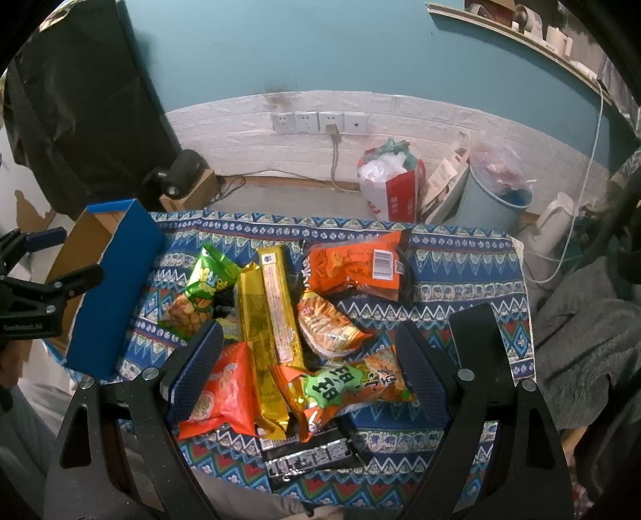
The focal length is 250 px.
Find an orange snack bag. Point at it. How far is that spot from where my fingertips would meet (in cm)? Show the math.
Where the fingertips would meet: pixel (312, 326), depth ~ 12.9 cm
Orange snack bag: pixel (370, 266), depth ~ 25.3 cm
Forward = object depth - fingertip depth = 25.3 - 12.9 = 12.4 cm
Right of the fingertips ~ 6.2 cm
Down from the fingertips ~ -2.8 cm
Total distance = sqrt(forward**2 + right**2 + down**2) = sqrt(12.4**2 + 6.2**2 + (-2.8)**2) = 14.1 cm
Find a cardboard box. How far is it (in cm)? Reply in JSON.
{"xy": [116, 235], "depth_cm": 30.0}
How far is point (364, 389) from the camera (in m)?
0.21
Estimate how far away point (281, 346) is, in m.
0.27
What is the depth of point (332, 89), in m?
0.63
